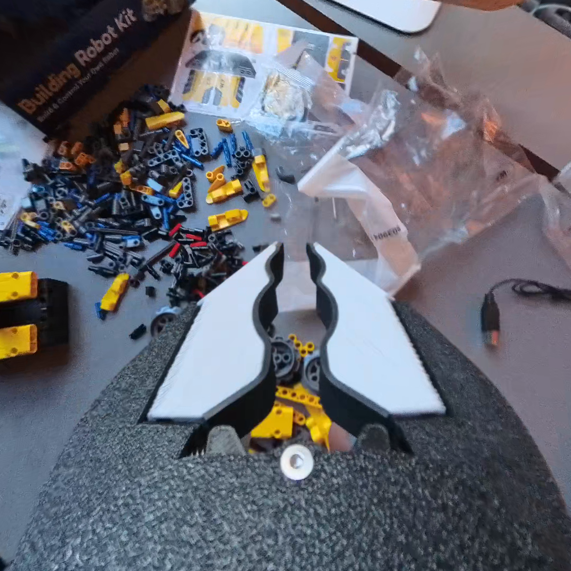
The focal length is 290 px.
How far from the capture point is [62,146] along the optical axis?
30.4cm

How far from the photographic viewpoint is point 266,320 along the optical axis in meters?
0.104

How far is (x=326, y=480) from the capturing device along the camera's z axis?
5.0 cm

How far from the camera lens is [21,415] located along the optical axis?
0.897 ft

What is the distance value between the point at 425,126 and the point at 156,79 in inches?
11.46

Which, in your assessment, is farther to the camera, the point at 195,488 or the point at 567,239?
the point at 567,239

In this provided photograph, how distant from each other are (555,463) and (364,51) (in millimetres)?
457

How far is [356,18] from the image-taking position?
32.4 centimetres

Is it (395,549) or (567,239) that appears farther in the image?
(567,239)

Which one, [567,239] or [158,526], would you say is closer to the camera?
[158,526]

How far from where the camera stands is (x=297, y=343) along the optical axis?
0.271 metres

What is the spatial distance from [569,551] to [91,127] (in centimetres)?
41.6

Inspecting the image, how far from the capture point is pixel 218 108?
12.25 inches

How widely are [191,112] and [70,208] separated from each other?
15.7 cm

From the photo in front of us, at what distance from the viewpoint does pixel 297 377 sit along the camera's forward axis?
26.3 centimetres

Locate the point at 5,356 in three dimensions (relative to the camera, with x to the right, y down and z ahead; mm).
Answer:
(-223, 56, 248)

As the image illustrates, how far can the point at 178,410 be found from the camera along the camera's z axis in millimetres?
66

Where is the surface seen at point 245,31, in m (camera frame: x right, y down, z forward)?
(-0.044, -0.290, 0.323)

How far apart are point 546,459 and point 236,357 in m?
0.333

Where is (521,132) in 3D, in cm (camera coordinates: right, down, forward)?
(25.9, -16.8, 29.8)

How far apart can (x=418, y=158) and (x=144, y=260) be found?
0.257m
